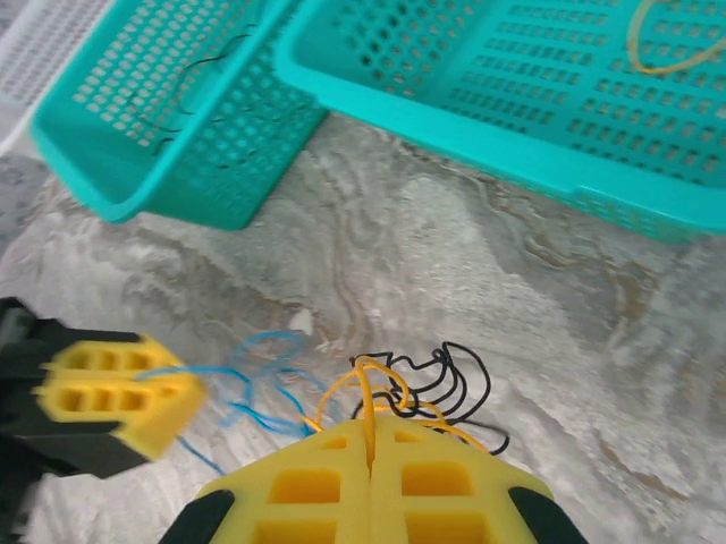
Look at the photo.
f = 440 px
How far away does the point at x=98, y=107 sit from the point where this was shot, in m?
0.436 meters
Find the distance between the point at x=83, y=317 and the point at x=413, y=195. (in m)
0.358 meters
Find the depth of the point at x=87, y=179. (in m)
0.314 meters
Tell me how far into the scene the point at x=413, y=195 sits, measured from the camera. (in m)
0.303 meters
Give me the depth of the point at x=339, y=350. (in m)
0.286 meters
